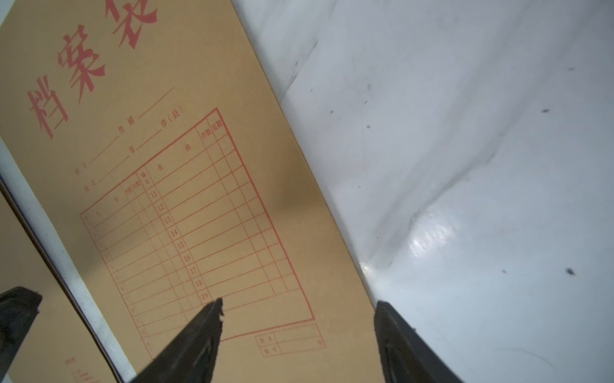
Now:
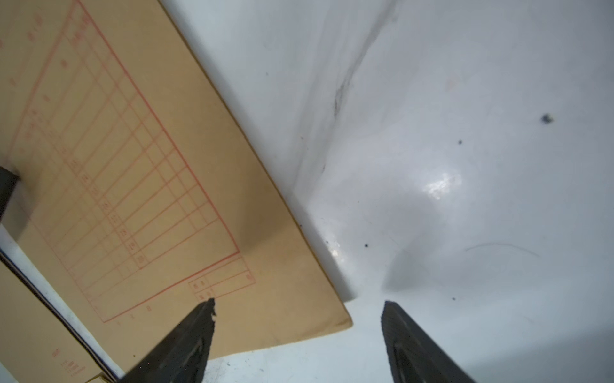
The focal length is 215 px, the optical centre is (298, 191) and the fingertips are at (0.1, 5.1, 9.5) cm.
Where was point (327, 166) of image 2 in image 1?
[393, 263]
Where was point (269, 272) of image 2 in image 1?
[338, 341]
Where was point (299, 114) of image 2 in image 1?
[379, 221]
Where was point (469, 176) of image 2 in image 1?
[507, 295]
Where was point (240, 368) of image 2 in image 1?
out of view
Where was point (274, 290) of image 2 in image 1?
[339, 357]
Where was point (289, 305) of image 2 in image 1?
[351, 372]
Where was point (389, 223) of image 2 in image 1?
[438, 316]
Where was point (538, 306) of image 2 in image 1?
out of view
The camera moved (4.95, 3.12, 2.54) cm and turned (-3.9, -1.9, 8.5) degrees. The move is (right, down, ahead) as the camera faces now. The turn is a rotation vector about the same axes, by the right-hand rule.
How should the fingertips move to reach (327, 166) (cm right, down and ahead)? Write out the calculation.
In image 1: (393, 263)
Lens distortion: small
With the camera's turn undone = (393, 263) rotated by (3.9, 1.9, -8.5) degrees = (408, 233)
Parallax in x = 408 − 327 = 81 px
Pixels from centre = 408 − 298 = 110 px
Depth = (focal length × move right − pixels from centre × move ahead) / parallax = (215 × 4.95 − 110 × 2.54) / 81 = (1064.25 − 279.4) / 81 = 784.85 / 81 = 9.7 cm
Right of the camera = (x − centre x) × depth / focal length = (327 − 298) × 9.7 / 215 = 1.3 cm
Down from the camera = (y − centre y) × depth / focal length = (166 − 191) × 9.7 / 215 = -1.1 cm
From the fingertips = (right, down, depth) − fingertips = (1.3, -1.1, 9.7) − (0.1, 5.1, 9.5) = (1.2, -6.2, 0.2) cm
Between the fingers? no
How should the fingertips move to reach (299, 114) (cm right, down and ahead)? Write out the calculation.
In image 1: (379, 221)
Lens distortion: small
With the camera's turn undone = (379, 221) rotated by (3.9, 1.9, -8.5) degrees = (389, 194)
Parallax in x = 389 − 299 = 90 px
Pixels from centre = 389 − 298 = 91 px
Depth = (focal length × move right − pixels from centre × move ahead) / parallax = (215 × 4.95 − 91 × 2.54) / 90 = (1064.25 − 231.14) / 90 = 833.11 / 90 = 9.3 cm
Right of the camera ≈ 0.0 cm
Down from the camera ≈ -3.1 cm
From the fingertips = (right, down, depth) − fingertips = (0.0, -3.1, 9.3) − (0.1, 5.1, 9.5) = (-0.1, -8.2, -0.2) cm
Between the fingers? no
